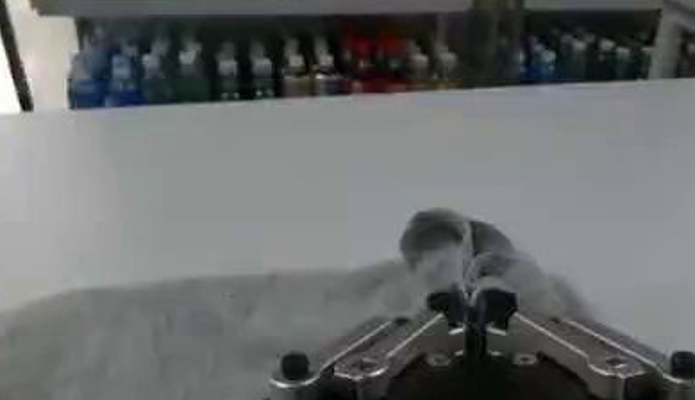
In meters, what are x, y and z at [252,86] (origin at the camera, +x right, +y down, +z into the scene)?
(-0.208, -0.257, 1.360)

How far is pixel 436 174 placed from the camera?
0.45 metres

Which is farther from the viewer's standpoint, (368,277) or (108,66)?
(108,66)

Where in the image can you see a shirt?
[461, 247]

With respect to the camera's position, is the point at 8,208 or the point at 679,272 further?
the point at 8,208

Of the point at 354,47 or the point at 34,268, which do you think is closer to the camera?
the point at 34,268

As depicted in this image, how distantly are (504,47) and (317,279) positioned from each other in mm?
1090

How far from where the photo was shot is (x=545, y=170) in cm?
45.0

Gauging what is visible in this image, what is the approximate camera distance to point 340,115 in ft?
1.77

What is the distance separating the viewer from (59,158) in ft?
1.54

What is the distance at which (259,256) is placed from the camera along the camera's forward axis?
362 mm

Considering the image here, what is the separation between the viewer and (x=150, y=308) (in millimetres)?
318

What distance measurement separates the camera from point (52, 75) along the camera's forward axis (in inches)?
64.91

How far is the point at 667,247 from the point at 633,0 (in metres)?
1.20

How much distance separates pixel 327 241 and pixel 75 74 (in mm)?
1113

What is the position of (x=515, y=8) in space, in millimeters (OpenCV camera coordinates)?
(366, -419, 1226)

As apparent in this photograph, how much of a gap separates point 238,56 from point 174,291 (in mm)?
1150

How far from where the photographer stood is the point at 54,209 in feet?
1.35
